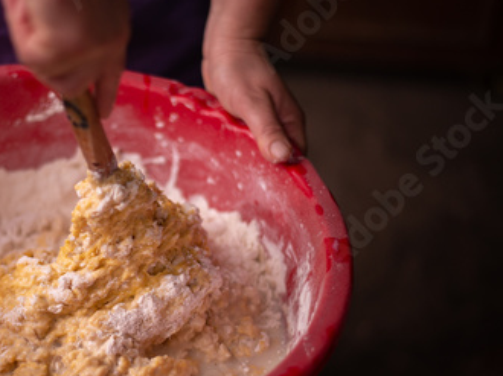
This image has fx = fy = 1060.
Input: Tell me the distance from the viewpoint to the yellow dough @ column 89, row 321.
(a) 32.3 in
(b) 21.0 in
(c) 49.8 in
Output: a
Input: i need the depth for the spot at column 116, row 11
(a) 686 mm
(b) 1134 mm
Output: a
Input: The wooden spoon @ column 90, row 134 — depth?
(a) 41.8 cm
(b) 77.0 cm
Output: b
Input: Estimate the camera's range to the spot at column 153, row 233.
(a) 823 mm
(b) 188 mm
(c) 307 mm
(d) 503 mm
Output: a
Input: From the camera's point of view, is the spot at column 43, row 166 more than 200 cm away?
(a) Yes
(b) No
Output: b
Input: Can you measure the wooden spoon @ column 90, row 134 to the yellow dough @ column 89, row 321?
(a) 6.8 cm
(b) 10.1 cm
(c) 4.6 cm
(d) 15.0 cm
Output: d
